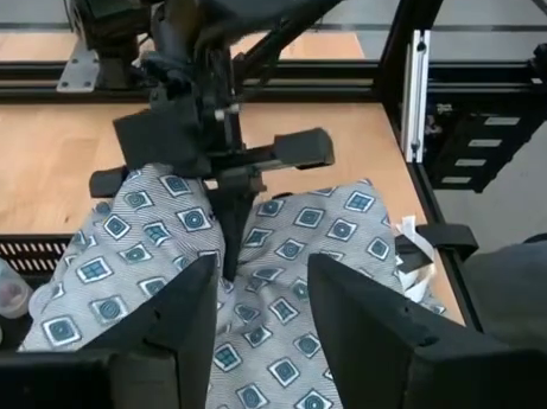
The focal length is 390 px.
Prompt: Current distance from fingertips to the cloth at (255, 238)? Roughly is fine. Use a full sentence.
Response: From the fingertips, the distance to the cloth at (255, 238) comes to 8 inches.

